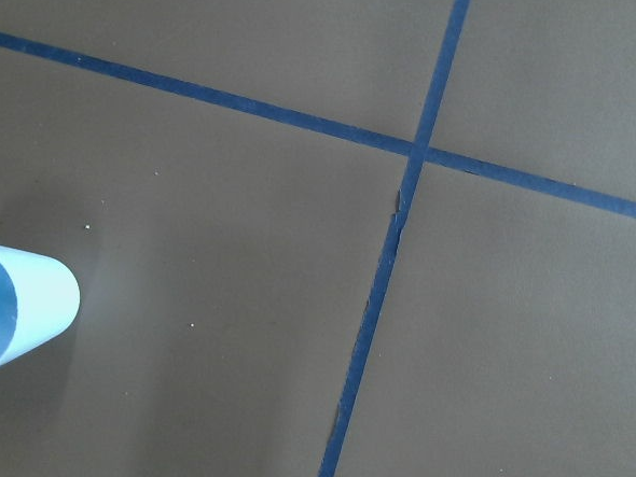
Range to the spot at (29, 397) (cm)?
34.3 centimetres
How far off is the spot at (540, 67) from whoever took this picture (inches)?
13.2 inches
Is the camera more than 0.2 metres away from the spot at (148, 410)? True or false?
true
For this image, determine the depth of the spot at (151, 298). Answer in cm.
34.2 centimetres
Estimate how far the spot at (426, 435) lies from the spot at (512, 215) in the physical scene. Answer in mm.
157 millimetres
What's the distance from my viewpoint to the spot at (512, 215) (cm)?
33.4 centimetres
